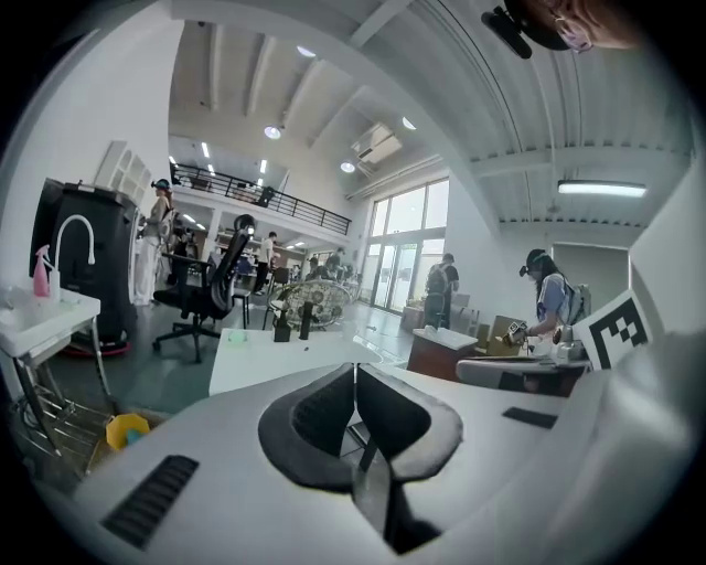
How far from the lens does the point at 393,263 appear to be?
5302 mm

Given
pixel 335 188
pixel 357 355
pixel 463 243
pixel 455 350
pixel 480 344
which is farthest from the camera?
pixel 335 188

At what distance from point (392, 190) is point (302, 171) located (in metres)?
3.267

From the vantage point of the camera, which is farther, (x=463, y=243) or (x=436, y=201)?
(x=436, y=201)

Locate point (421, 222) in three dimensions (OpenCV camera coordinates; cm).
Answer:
(203.0, -178.9, 463.6)

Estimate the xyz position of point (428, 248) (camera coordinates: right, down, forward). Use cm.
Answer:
(209.1, -93.2, 441.1)

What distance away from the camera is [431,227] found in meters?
4.354

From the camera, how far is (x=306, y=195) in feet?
18.597

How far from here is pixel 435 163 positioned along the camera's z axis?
403.5cm

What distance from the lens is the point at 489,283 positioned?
113.13 inches

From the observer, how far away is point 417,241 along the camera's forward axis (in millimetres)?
4688

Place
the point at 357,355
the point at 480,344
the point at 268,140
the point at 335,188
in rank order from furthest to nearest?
the point at 335,188 > the point at 268,140 > the point at 480,344 > the point at 357,355

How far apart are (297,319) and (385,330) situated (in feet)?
8.454

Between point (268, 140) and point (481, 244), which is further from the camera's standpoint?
point (268, 140)

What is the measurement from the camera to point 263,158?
4.306 meters

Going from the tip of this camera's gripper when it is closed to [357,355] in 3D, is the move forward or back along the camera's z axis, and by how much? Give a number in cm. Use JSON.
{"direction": "forward", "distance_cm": 58.7}

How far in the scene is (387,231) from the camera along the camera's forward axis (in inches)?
223.42

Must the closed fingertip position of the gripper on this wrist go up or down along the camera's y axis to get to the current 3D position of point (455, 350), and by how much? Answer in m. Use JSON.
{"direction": "down", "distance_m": 0.445}

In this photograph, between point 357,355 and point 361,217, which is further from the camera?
point 361,217

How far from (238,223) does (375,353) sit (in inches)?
49.67

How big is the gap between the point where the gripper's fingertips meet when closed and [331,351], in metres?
0.638

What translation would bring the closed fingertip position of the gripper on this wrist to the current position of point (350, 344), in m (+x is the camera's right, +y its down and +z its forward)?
(-0.028, 0.262, 0.692)

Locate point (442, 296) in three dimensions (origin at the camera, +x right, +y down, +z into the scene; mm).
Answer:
(1365, 222, 2383)

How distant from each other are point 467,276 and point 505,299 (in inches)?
36.97

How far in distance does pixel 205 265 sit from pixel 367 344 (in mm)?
1578

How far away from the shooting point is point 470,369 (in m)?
0.118

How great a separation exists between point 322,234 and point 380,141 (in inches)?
149.30
